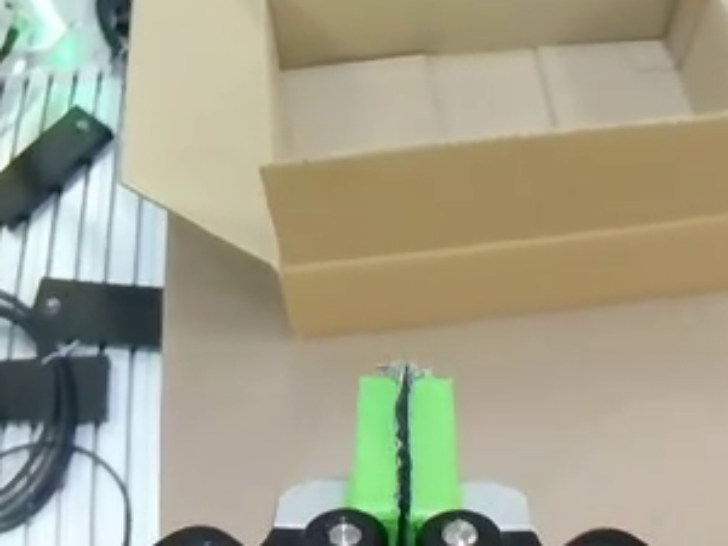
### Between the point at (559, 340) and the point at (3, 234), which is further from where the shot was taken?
point at (3, 234)

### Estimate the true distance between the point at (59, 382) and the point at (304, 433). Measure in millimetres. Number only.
275

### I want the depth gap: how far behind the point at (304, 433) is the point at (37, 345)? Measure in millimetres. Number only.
168

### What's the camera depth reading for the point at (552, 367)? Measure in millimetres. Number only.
599

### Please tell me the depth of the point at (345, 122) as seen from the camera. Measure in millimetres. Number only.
704

